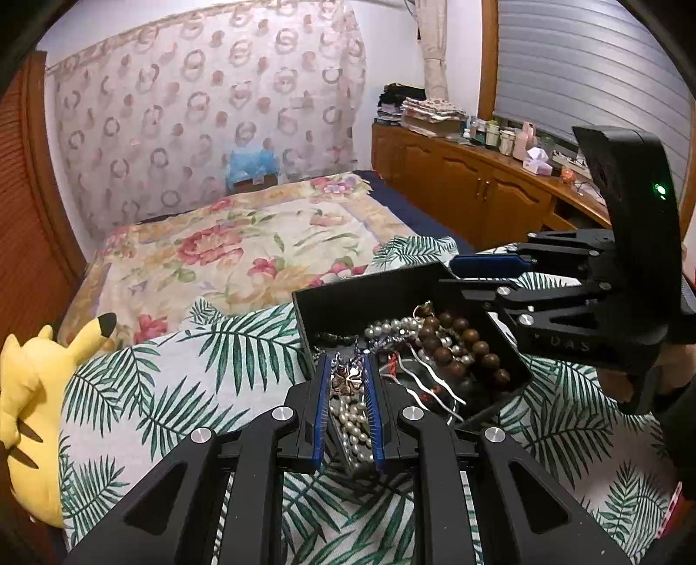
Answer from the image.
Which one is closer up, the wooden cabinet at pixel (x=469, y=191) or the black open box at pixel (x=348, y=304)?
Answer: black open box
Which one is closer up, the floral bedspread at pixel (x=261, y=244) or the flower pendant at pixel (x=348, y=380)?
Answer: flower pendant
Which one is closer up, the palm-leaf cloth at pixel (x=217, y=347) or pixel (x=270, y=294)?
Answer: palm-leaf cloth at pixel (x=217, y=347)
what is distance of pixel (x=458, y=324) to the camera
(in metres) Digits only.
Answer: 0.194
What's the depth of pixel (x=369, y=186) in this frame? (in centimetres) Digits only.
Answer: 125.0
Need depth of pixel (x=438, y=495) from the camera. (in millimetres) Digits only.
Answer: 46
